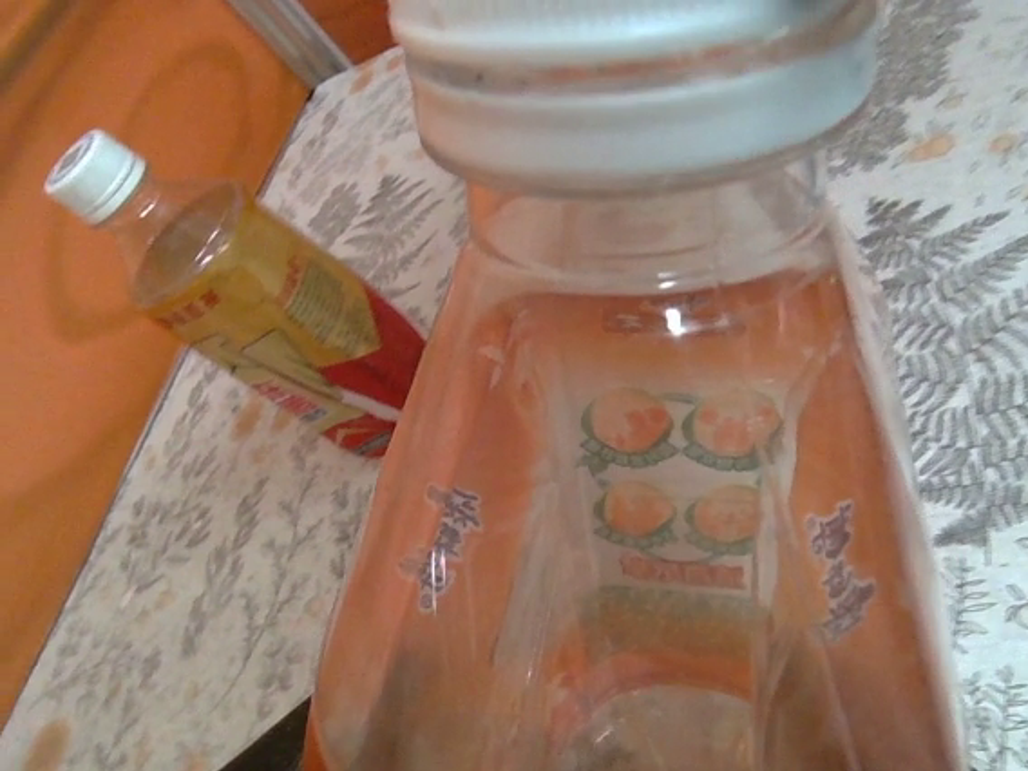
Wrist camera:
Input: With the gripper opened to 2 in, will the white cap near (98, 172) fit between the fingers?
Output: Yes.
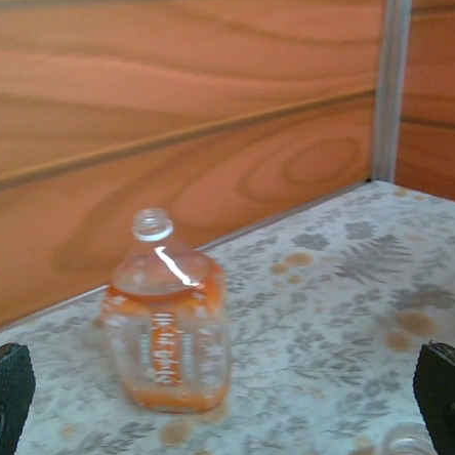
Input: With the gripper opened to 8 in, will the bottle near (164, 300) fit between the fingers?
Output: Yes.
